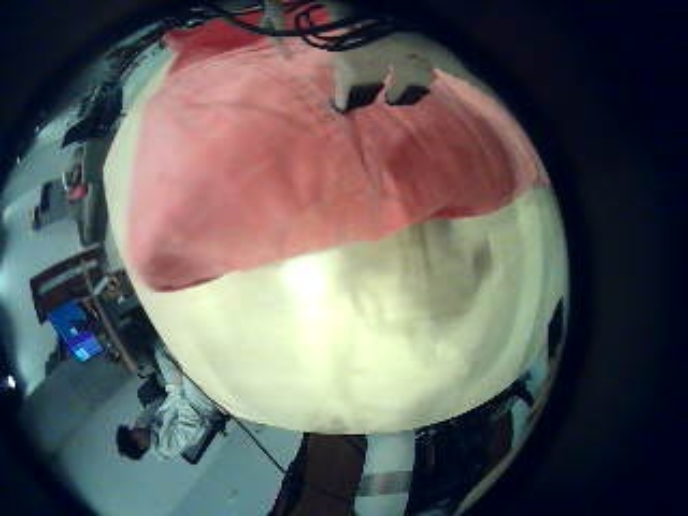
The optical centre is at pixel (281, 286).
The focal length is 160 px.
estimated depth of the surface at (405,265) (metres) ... 0.094
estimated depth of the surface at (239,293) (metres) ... 0.158
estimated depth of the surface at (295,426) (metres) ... 0.248
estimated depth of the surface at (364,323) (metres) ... 0.122
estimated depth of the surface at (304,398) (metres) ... 0.194
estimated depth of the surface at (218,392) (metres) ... 0.307
